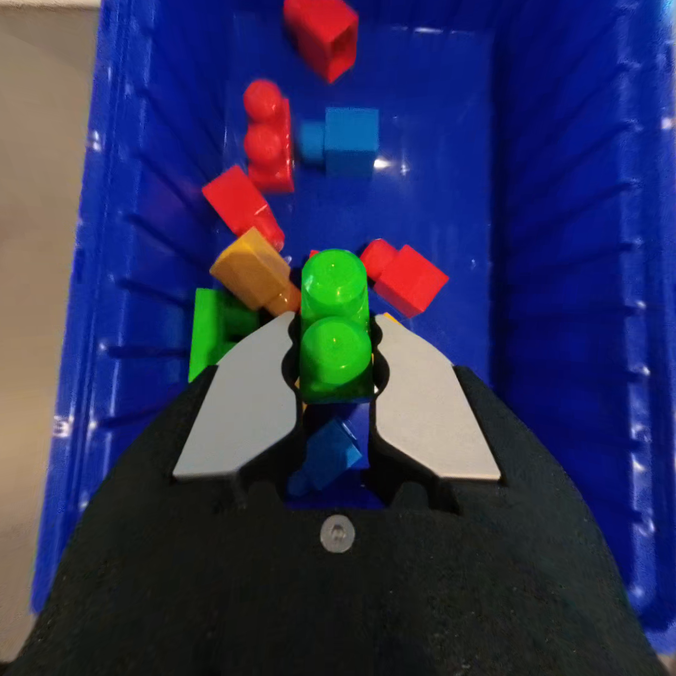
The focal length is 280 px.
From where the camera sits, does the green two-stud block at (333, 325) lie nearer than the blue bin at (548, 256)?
yes
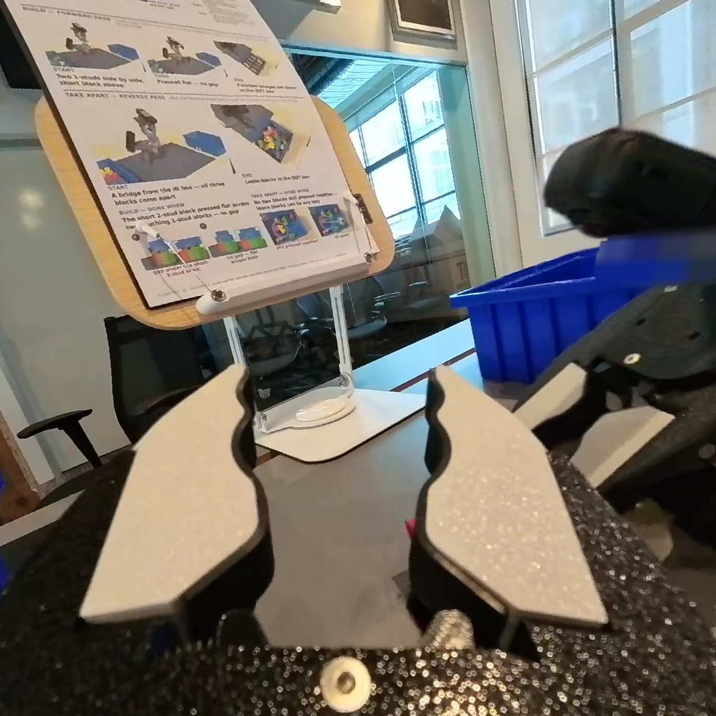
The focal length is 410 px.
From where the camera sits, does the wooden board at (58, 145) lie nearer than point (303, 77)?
yes
